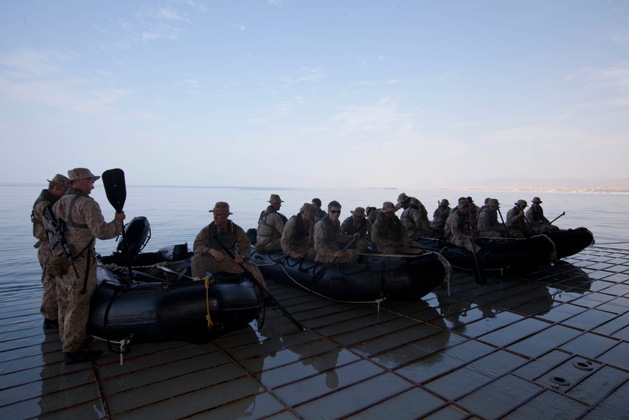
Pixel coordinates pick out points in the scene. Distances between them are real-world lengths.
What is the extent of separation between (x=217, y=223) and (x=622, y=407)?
188 inches

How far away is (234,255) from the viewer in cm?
514

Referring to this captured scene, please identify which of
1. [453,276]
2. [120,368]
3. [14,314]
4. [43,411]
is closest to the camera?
[43,411]

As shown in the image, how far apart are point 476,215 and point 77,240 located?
32.9 ft

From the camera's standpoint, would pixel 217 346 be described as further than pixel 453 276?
No

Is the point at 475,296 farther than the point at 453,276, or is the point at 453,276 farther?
the point at 453,276

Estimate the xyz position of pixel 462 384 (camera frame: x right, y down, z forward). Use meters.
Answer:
(1.37, 1.61, 3.32)

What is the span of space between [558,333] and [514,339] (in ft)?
2.23

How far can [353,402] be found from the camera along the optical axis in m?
3.06

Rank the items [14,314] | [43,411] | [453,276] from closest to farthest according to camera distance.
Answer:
[43,411] < [14,314] < [453,276]

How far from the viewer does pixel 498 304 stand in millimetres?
5652

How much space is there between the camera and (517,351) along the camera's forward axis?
3.97m

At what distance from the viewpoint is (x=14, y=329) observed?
15.3 ft

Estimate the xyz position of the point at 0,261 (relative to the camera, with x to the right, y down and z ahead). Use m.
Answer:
(-9.32, 1.51, 10.64)

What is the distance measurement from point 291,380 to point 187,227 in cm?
1753

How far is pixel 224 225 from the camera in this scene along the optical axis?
17.4 ft

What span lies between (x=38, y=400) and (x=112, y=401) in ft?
2.08

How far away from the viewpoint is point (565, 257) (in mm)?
9555

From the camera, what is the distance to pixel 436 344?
4176 mm

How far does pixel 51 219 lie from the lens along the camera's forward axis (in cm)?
393

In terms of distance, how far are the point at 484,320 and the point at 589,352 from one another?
1232 mm

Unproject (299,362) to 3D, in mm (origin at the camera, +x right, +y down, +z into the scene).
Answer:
(-156, 1603, 3777)

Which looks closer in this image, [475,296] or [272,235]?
[475,296]
